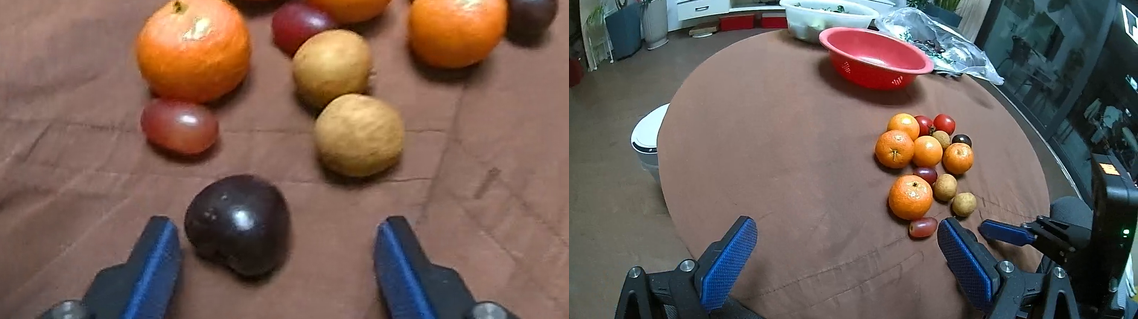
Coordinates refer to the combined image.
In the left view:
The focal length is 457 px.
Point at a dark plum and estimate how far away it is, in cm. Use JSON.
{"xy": [237, 225], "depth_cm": 11.8}
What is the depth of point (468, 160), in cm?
14.3
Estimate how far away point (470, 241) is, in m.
0.126
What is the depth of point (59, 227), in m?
0.137
